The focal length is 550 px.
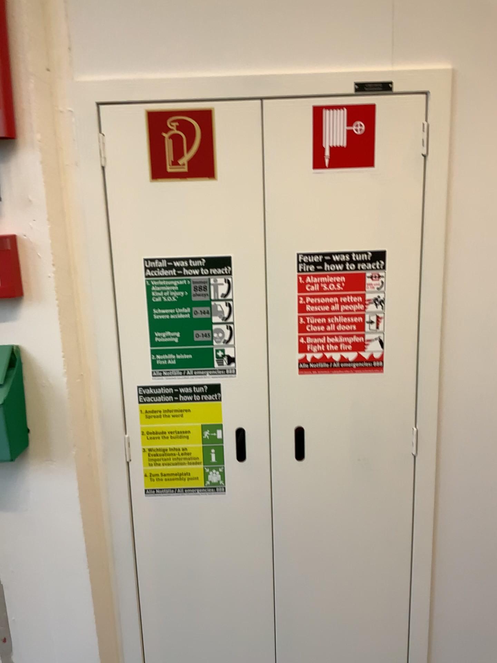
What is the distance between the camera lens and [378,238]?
124 cm

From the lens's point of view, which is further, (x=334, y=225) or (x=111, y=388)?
(x=111, y=388)

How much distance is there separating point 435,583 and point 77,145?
137 cm

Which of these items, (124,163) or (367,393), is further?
(367,393)

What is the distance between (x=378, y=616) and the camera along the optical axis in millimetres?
1429

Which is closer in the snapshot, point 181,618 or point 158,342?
point 158,342

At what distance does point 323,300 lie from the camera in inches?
49.8

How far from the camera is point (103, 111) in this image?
3.89 ft

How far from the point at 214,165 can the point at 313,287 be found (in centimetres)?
35

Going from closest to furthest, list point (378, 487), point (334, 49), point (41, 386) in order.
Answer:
point (334, 49) → point (41, 386) → point (378, 487)

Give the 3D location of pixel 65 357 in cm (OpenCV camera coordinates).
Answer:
(-42, 8, 126)

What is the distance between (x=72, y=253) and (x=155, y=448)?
1.63 ft

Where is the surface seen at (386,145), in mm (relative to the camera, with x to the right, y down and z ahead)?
(299, -387, 1195)

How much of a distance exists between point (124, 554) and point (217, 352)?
0.58 metres

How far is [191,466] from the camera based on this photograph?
1.35 m

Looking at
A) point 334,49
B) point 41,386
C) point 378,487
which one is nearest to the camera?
point 334,49

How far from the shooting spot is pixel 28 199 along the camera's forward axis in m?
1.18

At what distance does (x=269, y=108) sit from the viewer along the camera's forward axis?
3.88 ft

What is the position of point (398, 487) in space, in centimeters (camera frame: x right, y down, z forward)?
(37, 40, 135)

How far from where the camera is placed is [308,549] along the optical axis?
1.38m

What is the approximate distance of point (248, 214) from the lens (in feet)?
4.03

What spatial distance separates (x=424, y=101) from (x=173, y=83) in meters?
0.53

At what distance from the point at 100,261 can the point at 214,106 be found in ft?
1.39
